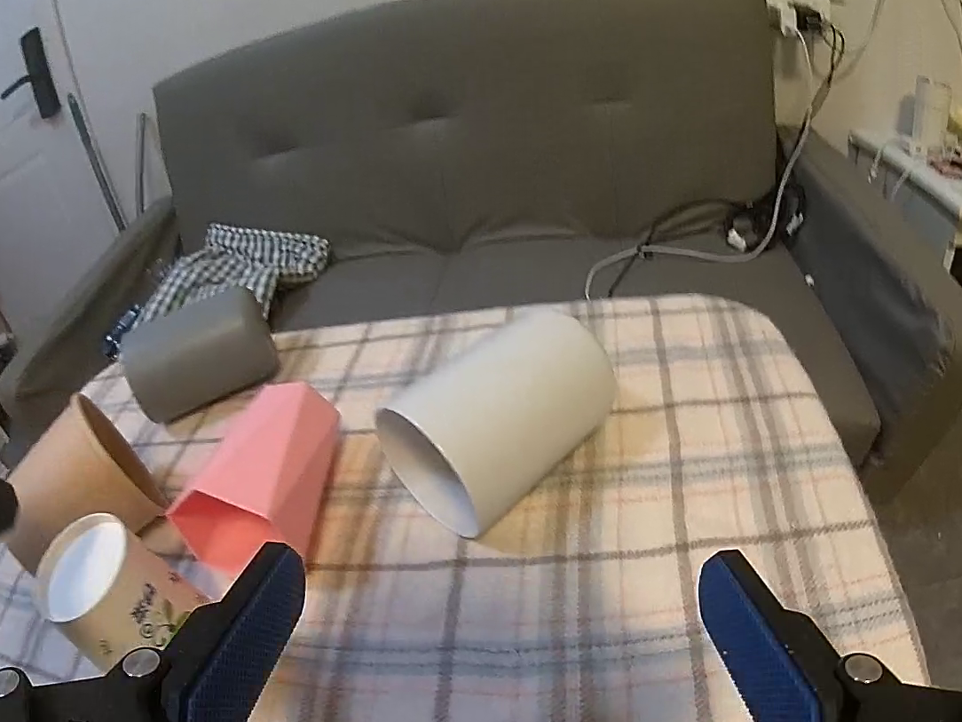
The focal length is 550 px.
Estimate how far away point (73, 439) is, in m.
0.219
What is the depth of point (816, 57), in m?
0.751
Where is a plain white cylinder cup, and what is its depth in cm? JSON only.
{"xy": [477, 431], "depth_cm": 21.5}
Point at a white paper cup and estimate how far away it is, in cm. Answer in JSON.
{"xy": [106, 591], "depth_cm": 14.8}
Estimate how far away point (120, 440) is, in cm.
28.6
